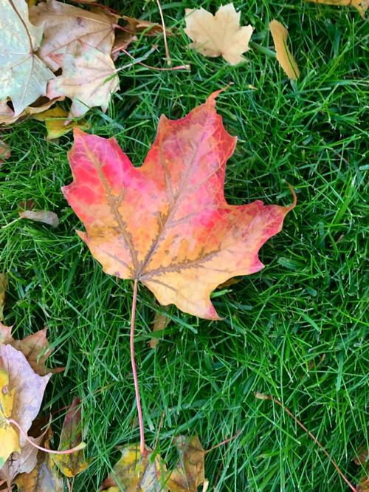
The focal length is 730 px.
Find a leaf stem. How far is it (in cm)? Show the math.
Location: (133, 369)
Edge pixels: (135, 278), (142, 456)
Size in the image = sqrt((142 - 135)^2 + (456 - 278)^2) = 178 px
Actual size ≈ 9.2 cm
Depth = focal length * actual size / size in the image = 730 * 9.2 / 178 = 37.7 cm
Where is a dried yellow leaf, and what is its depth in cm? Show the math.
Location: (283, 50)
Edge pixels: (274, 21), (294, 80)
Size in the image = sqrt((294 - 274)^2 + (80 - 21)^2) = 62 px
Actual size ≈ 3.4 cm
Depth = focal length * actual size / size in the image = 730 * 3.4 / 62 = 40.0 cm
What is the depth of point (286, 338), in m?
0.40
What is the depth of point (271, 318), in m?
0.40
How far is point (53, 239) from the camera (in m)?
0.41
